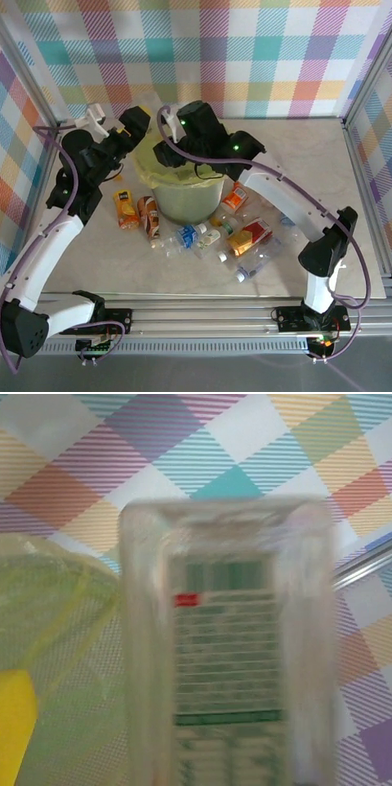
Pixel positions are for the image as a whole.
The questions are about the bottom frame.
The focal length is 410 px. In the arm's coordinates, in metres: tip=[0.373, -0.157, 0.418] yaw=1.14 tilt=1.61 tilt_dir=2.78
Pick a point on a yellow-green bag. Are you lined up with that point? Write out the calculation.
Yellow-green bag: pixel (3, 608)
Going straight down, the gripper lands at: (138, 746)
Offset right in the image: about -0.027 m
Offset up in the image: about 0.140 m
Image right, in the arm's axes = (cos(yaw), sin(yaw)) = (cos(1.14), sin(1.14)) = (0.418, 0.909)
Image up, in the arm's axes = (-sin(yaw), cos(yaw)) = (-0.909, 0.418)
Move = offset right * image right + offset up * image up = -0.027 * (0.418, 0.909) + 0.140 * (-0.909, 0.418) = (-0.139, 0.034) m
New position = tip + move = (0.373, -0.157) + (-0.139, 0.034) = (0.234, -0.123) m
Distance to move = sqrt((-0.139)^2 + 0.034^2) = 0.143 m
Lined up (within 0.02 m)? 0.143 >= 0.02, so no
